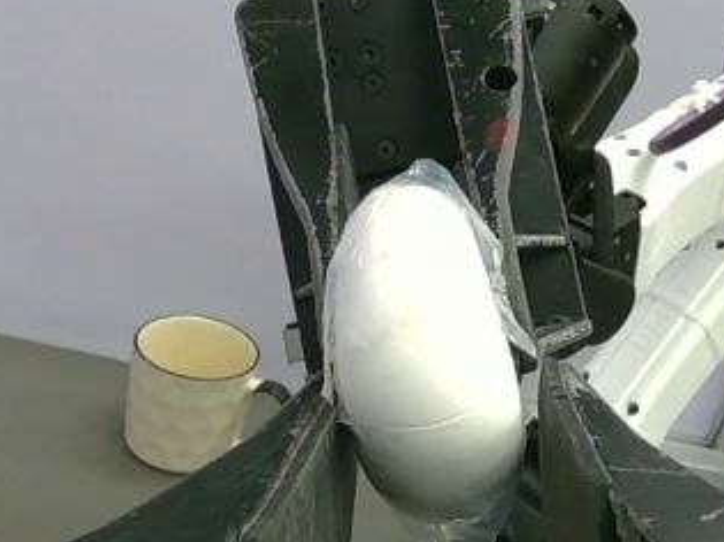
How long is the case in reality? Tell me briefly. close to 5.2cm
